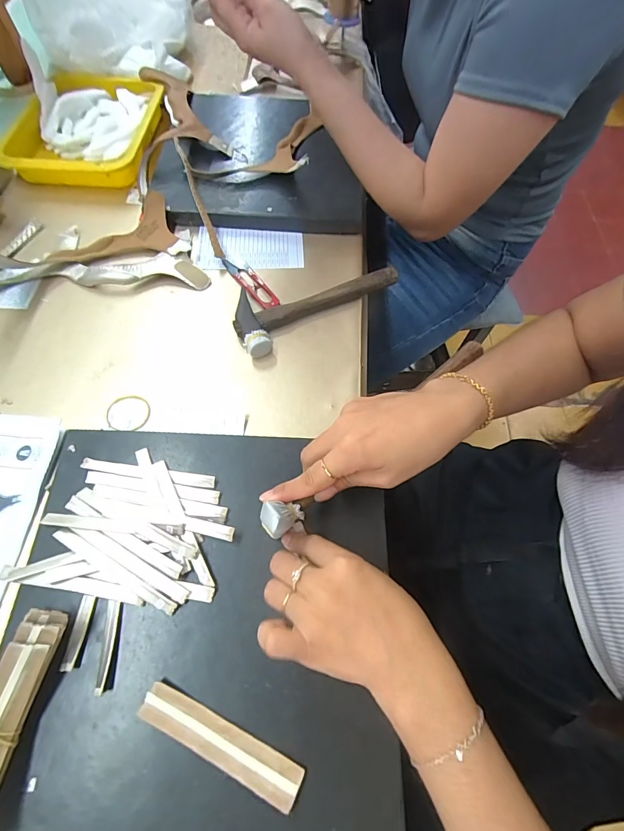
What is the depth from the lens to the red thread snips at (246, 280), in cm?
48.6
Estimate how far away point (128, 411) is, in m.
0.395
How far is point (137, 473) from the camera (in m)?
0.344
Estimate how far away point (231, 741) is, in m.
0.259
